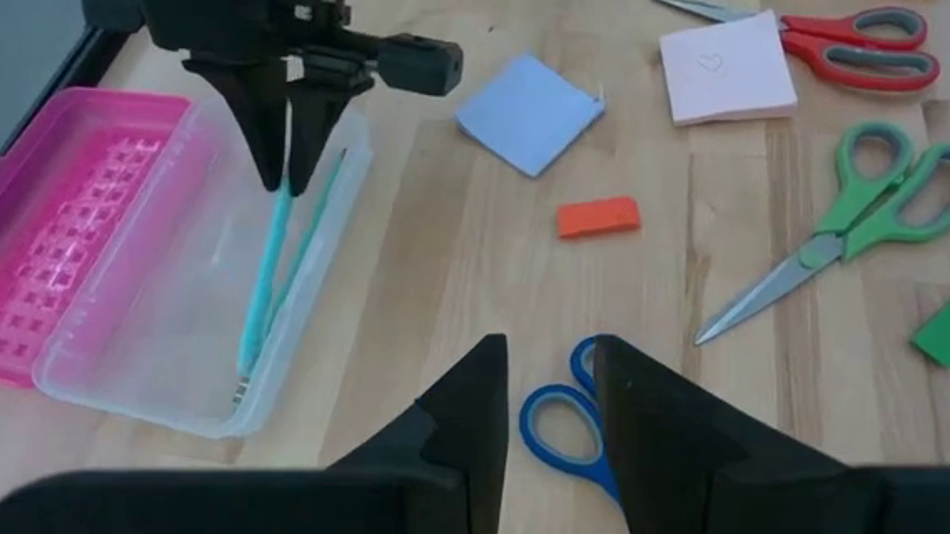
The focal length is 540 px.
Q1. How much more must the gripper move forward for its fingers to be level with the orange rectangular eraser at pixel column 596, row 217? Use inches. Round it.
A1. 9 in

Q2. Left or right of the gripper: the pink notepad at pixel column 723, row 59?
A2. Right

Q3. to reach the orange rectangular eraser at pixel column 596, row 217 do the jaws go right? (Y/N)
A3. Y

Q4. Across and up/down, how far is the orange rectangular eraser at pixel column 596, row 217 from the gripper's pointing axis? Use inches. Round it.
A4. Right: 2 in / down: 1 in

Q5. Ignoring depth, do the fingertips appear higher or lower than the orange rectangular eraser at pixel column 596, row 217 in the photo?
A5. Lower

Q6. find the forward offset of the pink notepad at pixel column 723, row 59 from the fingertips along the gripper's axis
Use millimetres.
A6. 291 mm

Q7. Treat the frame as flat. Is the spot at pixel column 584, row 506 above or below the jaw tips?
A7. Below

